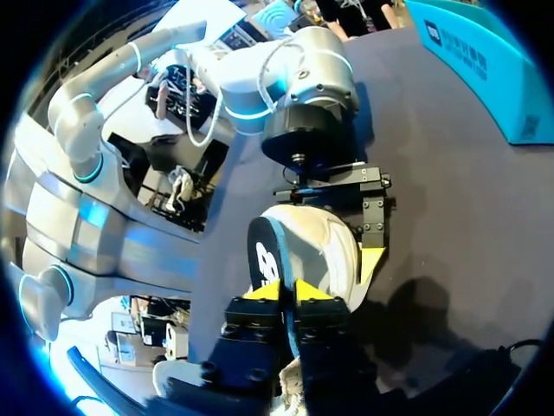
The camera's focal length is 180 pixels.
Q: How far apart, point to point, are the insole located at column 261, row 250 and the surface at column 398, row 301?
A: 14.7 centimetres
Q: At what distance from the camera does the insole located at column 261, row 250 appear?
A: 12.3 centimetres
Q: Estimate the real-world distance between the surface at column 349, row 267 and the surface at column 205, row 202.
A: 237.2 centimetres
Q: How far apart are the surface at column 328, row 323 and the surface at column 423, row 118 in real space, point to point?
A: 28.4 centimetres
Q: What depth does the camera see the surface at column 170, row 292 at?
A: 60.9 centimetres
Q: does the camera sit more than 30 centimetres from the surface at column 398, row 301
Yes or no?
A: No
